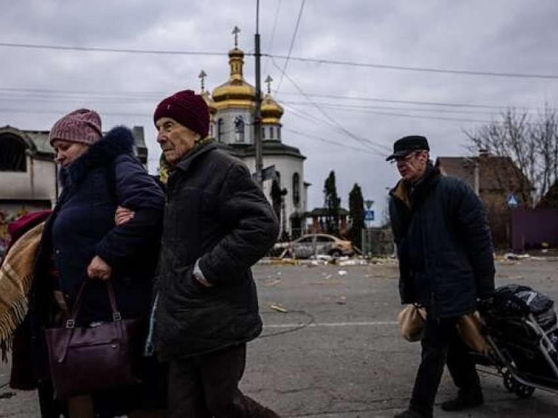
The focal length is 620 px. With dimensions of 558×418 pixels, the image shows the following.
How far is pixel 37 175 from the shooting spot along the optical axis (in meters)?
35.5

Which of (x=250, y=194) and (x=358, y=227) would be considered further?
(x=358, y=227)

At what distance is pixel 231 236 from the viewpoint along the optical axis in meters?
2.70

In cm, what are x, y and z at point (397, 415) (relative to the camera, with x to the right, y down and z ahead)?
(76, 132, 398)

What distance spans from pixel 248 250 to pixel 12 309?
4.60 feet

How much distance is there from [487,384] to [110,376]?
3214 millimetres

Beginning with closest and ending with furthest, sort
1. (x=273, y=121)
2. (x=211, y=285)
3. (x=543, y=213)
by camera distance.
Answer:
(x=211, y=285), (x=543, y=213), (x=273, y=121)

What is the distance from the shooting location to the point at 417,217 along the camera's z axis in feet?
13.4

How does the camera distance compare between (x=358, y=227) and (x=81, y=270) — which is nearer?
(x=81, y=270)

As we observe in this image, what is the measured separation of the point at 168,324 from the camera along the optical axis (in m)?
2.77

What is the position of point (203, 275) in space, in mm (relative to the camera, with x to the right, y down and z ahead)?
(-323, 286, 2672)

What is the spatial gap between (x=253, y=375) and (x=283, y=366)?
391mm

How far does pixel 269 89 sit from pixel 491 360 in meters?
43.9

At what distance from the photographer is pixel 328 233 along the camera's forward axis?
4316cm

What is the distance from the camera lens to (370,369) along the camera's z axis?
5414mm

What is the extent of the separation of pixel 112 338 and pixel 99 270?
0.32 m

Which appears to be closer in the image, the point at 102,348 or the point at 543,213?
the point at 102,348

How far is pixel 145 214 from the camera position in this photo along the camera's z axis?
3010 mm

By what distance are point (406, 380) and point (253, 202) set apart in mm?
2927

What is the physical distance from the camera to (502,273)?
51.0ft

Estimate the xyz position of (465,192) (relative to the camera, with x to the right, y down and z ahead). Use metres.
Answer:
(1.20, -0.11, 4.01)

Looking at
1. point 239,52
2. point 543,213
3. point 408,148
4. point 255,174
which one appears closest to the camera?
point 408,148

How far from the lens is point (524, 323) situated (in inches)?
154
